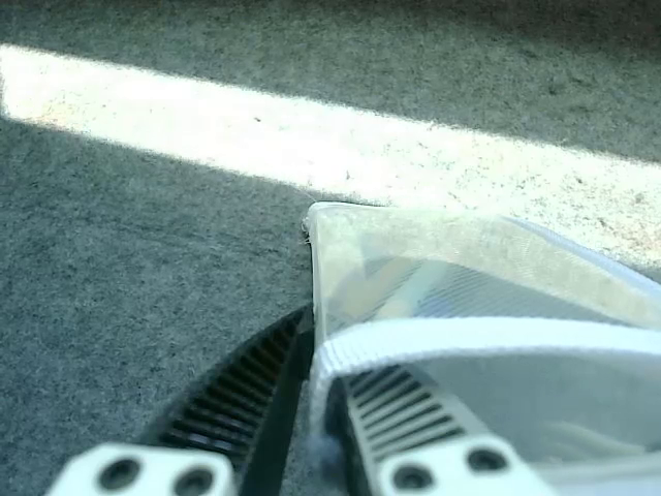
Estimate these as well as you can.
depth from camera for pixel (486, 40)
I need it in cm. Approx. 33.5 centimetres.
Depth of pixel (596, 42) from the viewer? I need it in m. Approx. 0.336 metres.
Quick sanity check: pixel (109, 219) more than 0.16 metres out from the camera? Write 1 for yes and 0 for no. 1
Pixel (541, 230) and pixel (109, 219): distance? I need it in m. Approx. 0.269 metres.
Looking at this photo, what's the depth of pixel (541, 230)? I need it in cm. Approx. 29.2 centimetres.
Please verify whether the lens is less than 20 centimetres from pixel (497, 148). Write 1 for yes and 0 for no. 0
